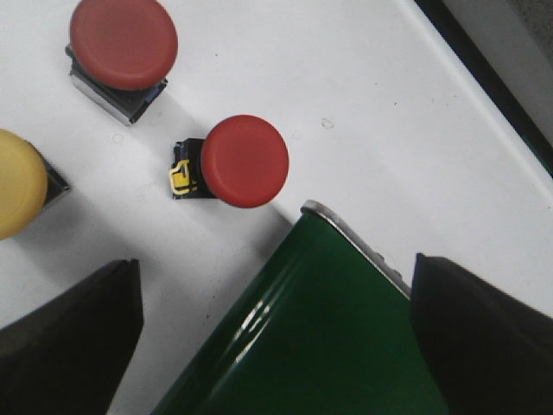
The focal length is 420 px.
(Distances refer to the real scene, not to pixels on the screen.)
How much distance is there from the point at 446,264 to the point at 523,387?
0.112ft

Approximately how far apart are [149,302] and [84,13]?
0.14m

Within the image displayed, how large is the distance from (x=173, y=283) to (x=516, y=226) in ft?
0.86

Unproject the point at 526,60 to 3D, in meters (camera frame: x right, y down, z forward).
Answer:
(0.170, -0.087, 0.291)

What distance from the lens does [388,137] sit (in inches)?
11.45

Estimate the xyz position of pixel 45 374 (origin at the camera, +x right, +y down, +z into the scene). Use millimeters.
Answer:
(-38, 30, 69)

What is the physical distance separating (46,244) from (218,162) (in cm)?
10.6

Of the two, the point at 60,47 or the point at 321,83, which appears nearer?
the point at 60,47

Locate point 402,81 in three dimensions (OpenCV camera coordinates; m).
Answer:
(0.087, -0.074, 0.297)

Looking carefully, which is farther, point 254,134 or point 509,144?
point 509,144

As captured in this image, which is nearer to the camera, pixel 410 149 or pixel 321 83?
pixel 321 83

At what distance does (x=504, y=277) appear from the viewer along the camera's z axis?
0.33 metres

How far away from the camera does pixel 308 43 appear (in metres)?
0.27

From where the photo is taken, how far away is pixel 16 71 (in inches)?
8.25

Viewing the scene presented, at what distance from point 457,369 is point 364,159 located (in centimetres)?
20.3

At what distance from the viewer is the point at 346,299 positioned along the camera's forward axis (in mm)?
193

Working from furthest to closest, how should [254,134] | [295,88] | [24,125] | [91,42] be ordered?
[295,88] → [24,125] → [254,134] → [91,42]

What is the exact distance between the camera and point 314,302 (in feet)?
0.61

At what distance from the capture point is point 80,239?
217 mm

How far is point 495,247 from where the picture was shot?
1.061ft

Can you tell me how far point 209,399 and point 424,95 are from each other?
241mm

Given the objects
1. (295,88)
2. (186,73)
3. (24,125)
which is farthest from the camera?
(295,88)

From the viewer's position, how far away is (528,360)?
0.227 ft
